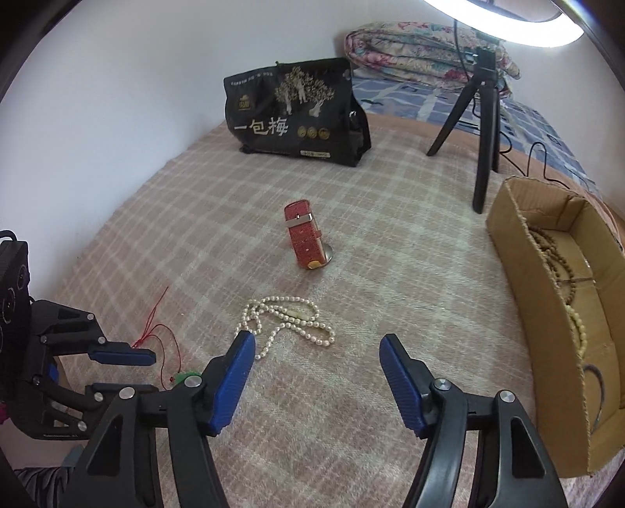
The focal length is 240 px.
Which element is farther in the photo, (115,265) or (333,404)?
(115,265)

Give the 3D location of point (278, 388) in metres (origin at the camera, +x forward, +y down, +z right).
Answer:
(0.155, 0.083, -0.025)

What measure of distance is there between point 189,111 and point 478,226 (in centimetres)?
62.8

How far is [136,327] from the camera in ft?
0.67

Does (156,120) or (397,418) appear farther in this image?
(156,120)

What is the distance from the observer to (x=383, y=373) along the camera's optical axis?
0.15 m

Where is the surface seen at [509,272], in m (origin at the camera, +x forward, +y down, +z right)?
(0.164, 0.001, 0.176)

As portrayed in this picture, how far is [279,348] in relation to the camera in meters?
0.17

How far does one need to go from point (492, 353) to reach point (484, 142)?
0.740 ft

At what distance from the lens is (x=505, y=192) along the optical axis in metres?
0.16

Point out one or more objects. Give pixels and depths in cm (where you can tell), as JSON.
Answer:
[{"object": "black tripod", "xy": [485, 129], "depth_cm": 18.5}, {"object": "open cardboard box", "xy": [547, 313]}, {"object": "black printed bag", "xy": [293, 113], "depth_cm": 29.0}, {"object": "pearl necklace", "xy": [289, 321]}, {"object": "pendant", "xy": [179, 376]}]

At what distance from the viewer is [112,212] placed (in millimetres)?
377

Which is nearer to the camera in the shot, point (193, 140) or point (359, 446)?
point (359, 446)

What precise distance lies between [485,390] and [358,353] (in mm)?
103

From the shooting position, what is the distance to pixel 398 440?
0.397 ft

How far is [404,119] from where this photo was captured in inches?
15.61

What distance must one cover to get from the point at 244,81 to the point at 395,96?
1.667 ft

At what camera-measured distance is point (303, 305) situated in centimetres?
19.1
